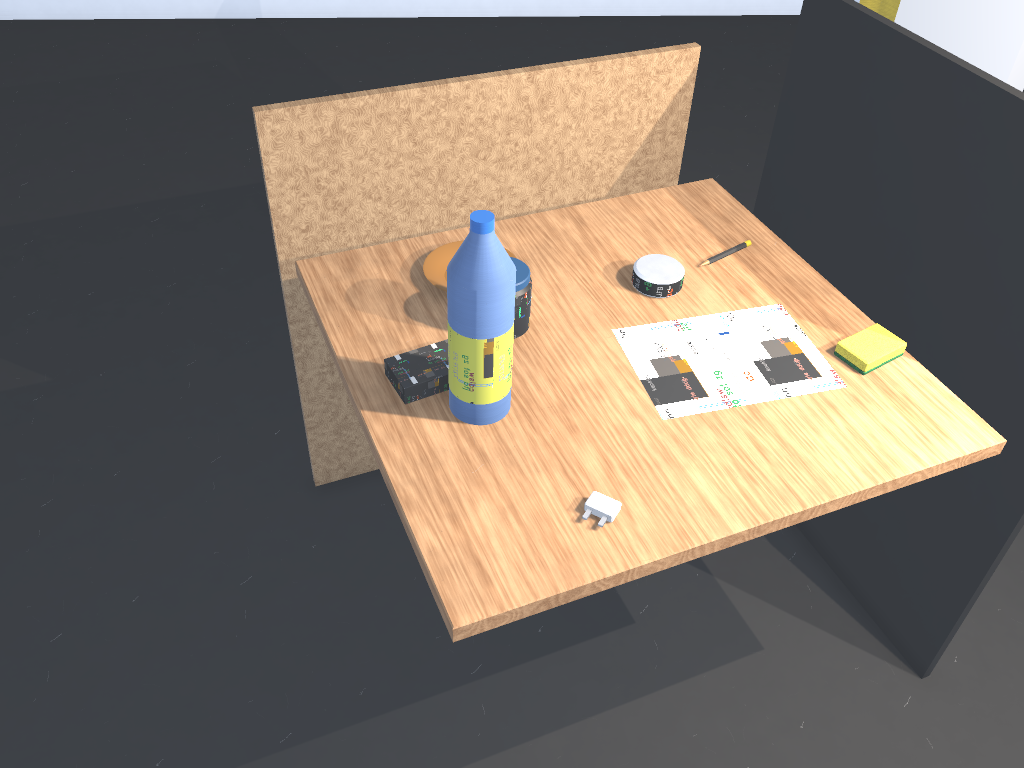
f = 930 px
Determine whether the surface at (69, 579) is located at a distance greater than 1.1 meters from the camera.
yes
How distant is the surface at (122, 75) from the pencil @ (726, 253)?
3.01 meters
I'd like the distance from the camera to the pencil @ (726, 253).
1.62 meters
